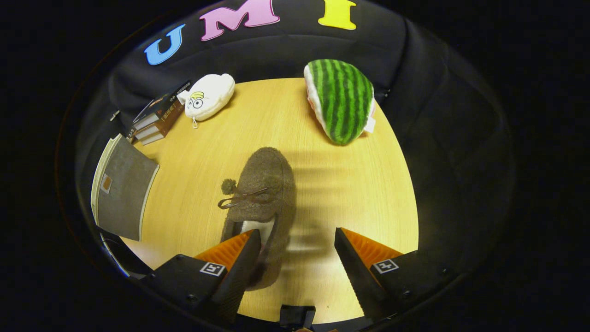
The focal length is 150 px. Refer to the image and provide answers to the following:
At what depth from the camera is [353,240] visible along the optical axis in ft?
0.361

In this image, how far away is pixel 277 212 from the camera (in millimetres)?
169

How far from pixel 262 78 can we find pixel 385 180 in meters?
0.704

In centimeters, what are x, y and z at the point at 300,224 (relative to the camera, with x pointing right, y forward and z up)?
(0.2, 21.5, -9.0)

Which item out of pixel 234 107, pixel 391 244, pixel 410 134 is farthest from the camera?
pixel 410 134

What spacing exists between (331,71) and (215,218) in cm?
38.0

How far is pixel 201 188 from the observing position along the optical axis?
0.262 meters

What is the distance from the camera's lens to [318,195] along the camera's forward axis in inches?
9.37

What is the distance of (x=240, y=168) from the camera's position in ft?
0.917

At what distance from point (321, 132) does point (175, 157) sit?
0.398 meters

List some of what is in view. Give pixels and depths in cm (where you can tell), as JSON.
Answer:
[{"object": "wooden table", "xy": [341, 203], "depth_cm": 22.7}, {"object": "brown fuzzy shoe", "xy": [265, 184], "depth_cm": 18.2}, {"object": "storage box", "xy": [122, 189]}, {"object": "watermelon-shaped plush", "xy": [341, 99], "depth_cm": 23.5}]

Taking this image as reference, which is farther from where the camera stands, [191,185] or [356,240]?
[191,185]

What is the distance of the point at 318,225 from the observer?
0.694 ft

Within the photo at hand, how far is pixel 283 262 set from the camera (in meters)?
0.183

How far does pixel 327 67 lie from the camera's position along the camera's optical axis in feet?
0.759

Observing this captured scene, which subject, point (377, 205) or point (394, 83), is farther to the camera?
point (394, 83)

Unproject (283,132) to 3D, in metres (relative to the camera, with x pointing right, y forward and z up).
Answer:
(-0.036, 0.324, 0.101)

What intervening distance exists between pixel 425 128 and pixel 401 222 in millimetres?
558
